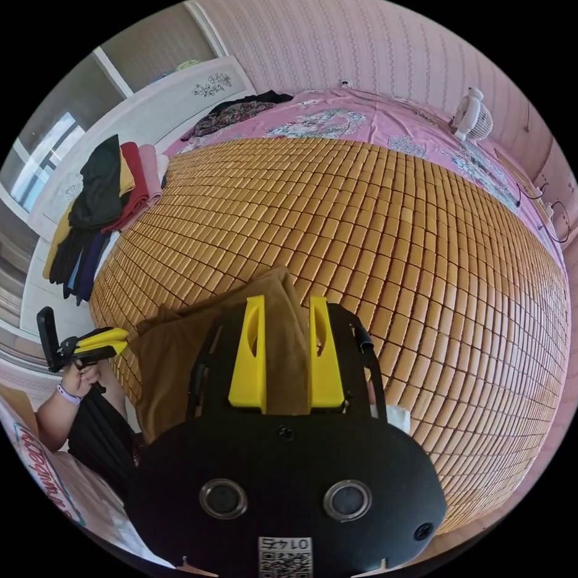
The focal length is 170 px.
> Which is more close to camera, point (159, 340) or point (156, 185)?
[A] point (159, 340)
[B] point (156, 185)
A
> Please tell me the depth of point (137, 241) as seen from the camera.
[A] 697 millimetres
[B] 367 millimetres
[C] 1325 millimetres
B
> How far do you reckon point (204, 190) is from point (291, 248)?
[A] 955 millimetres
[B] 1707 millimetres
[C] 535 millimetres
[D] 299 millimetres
D
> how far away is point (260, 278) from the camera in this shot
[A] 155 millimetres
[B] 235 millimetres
B
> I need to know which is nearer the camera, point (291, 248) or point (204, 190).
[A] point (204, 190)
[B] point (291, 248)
B
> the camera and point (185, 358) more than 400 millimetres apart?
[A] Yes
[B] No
B
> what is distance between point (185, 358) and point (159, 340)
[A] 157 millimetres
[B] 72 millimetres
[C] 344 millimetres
B
